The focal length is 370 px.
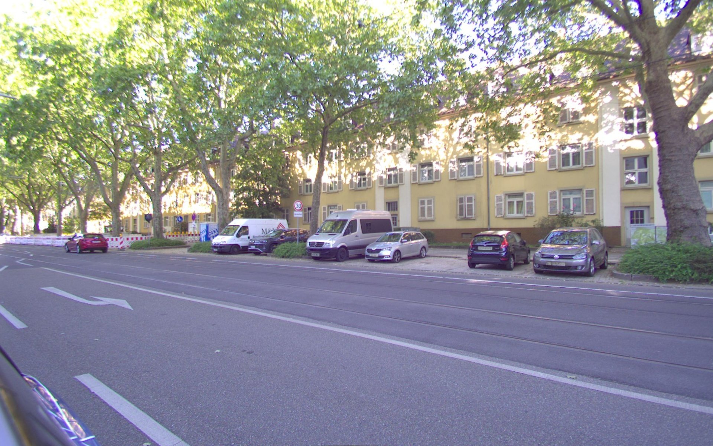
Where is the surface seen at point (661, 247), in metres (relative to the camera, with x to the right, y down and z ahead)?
(9.62, 0.78, 11.50)

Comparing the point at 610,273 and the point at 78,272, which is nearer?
the point at 610,273

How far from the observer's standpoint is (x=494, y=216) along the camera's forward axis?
1055 inches

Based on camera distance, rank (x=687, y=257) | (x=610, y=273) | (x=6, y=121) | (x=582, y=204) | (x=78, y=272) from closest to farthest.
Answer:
1. (x=687, y=257)
2. (x=610, y=273)
3. (x=78, y=272)
4. (x=582, y=204)
5. (x=6, y=121)

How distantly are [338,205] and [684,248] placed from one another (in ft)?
90.5

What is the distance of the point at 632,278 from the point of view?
36.5ft

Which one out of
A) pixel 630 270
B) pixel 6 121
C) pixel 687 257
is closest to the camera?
pixel 687 257

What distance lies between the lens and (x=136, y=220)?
63624 mm

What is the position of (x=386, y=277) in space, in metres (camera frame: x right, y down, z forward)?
(1.09, 1.67, 11.51)

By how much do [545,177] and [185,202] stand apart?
153 ft

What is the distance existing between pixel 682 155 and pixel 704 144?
0.82 m

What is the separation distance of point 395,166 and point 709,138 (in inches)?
854

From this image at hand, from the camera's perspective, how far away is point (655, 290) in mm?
8821

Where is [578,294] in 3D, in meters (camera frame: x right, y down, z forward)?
(4.85, 1.52, 7.92)

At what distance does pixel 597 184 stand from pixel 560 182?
2051mm

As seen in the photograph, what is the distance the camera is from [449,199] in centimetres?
2896

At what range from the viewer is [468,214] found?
27850 millimetres

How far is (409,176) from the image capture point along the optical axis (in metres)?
31.2

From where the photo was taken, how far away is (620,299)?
7.38m

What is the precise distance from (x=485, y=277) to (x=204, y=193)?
45.9m

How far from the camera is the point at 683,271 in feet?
34.3

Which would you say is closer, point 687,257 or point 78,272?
point 687,257

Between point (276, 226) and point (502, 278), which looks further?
point (276, 226)
